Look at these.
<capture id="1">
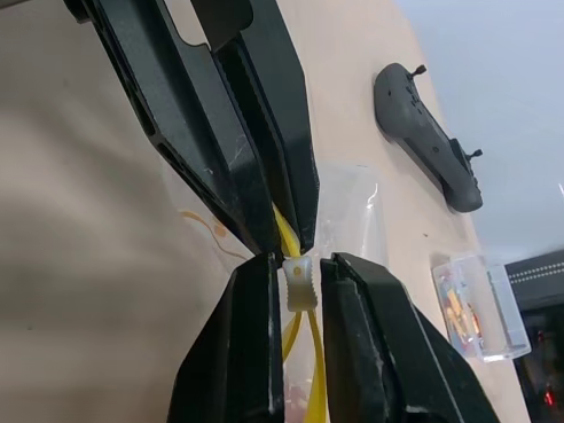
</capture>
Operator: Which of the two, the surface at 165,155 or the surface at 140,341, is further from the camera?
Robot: the surface at 140,341
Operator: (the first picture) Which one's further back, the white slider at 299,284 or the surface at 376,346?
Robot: the white slider at 299,284
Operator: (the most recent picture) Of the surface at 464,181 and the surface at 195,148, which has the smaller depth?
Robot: the surface at 195,148
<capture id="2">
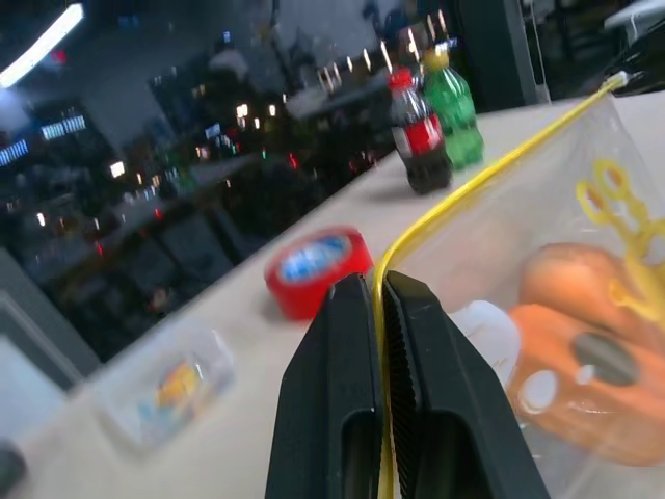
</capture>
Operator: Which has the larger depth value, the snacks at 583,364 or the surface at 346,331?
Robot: the snacks at 583,364
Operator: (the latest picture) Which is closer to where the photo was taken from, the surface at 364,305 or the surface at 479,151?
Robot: the surface at 364,305
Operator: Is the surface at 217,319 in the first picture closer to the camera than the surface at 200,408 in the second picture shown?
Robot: yes
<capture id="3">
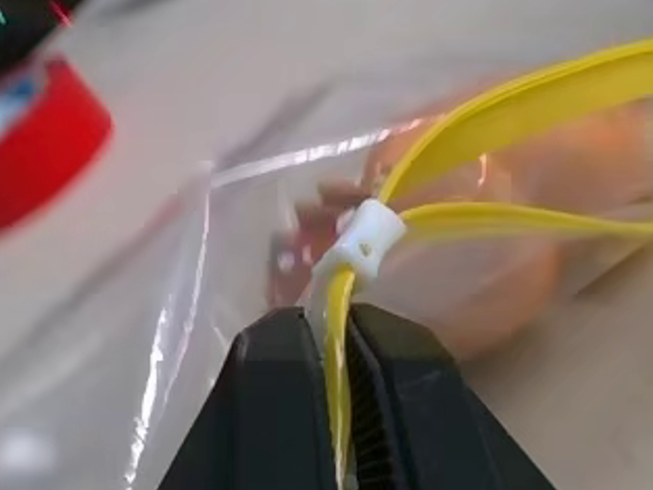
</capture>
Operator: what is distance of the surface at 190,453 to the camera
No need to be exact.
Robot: approx. 0.07 metres
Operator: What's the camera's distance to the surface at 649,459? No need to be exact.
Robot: approx. 0.15 metres
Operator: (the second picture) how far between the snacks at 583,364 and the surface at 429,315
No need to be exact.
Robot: approx. 0.09 metres
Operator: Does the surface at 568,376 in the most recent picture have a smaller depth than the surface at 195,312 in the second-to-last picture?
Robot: yes
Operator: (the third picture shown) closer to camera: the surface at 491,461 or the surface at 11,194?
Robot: the surface at 491,461
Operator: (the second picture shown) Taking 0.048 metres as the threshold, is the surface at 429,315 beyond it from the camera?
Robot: yes
